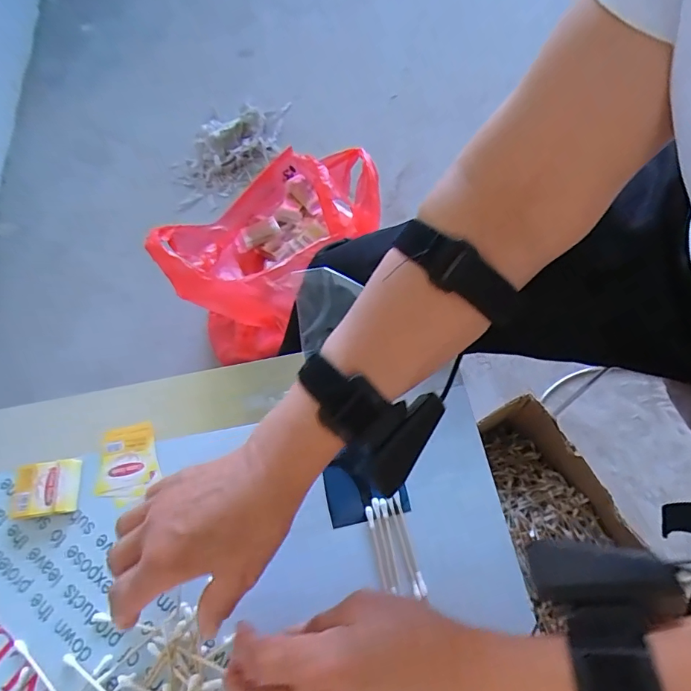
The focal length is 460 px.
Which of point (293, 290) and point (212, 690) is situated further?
point (293, 290)

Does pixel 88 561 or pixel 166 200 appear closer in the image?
pixel 88 561

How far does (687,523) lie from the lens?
0.35 m

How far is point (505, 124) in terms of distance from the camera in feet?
0.76

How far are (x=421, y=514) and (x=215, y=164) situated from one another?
1046 mm

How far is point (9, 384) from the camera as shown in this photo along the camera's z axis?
1.01m

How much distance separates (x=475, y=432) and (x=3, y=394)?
107.2 cm

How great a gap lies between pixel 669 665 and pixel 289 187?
92.2cm

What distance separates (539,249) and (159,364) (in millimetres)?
1127

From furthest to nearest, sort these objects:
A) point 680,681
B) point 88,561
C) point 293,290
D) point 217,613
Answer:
point 293,290, point 88,561, point 217,613, point 680,681

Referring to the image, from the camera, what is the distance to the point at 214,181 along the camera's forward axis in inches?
44.85

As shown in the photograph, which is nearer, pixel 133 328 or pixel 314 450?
pixel 314 450

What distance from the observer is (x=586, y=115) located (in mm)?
208

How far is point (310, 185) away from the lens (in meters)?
0.96

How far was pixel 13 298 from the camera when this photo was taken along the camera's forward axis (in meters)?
1.08

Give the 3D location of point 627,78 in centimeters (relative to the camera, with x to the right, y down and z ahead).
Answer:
(11.7, -11.1, 19.1)

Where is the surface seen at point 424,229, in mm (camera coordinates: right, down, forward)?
(44, -64, 253)

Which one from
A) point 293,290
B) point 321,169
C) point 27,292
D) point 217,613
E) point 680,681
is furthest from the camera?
point 27,292

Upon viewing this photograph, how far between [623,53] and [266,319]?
0.68 meters

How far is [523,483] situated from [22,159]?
1459 millimetres

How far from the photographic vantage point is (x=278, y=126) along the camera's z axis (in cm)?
123.0

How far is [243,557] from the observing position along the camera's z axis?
265 mm

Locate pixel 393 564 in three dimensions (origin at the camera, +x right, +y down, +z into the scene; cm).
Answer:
(3.4, 15.4, 32.4)
